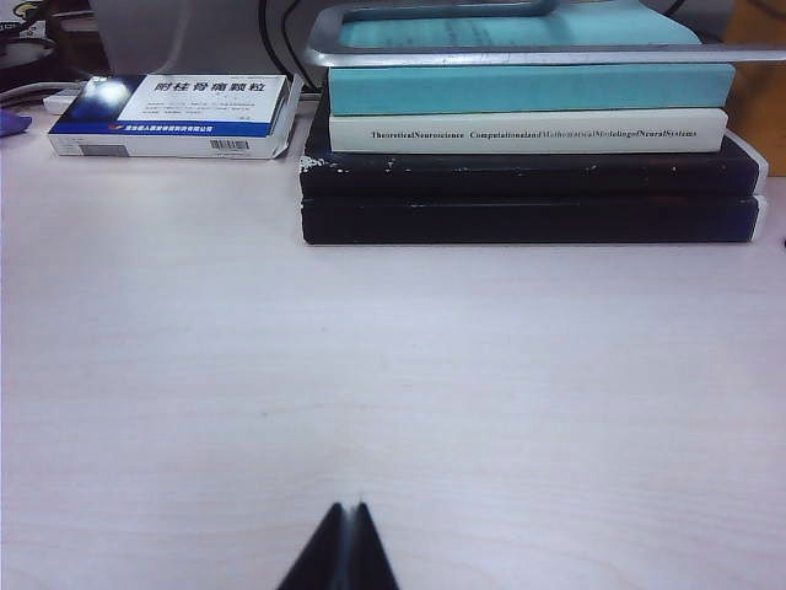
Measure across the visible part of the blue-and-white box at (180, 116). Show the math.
True size ~ 19.6 cm
Edge pixels: (63, 115), (294, 117)
Size in the image = sqrt((294 - 63)**2 + (117 - 115)**2) = 231 px
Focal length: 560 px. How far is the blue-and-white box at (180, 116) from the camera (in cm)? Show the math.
Depth = focal length * true size / size in the image = 560 * 19.6 / 231 = 47.5 cm
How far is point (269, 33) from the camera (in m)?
0.529
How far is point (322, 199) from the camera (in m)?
0.357
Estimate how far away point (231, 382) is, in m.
0.274
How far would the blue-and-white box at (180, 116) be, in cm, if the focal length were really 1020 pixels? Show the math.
Depth = focal length * true size / size in the image = 1020 * 19.6 / 231 = 86.5 cm
